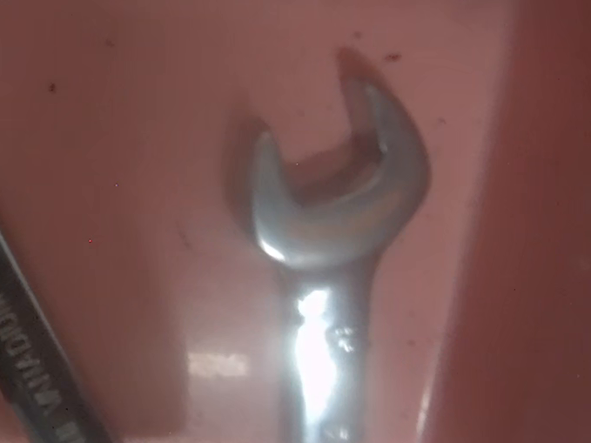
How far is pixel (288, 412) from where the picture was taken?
12.4cm

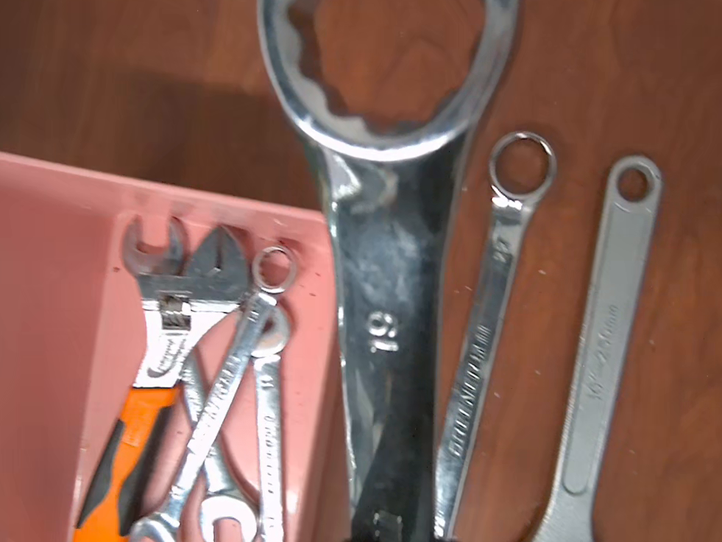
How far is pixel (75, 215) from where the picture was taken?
26.3cm

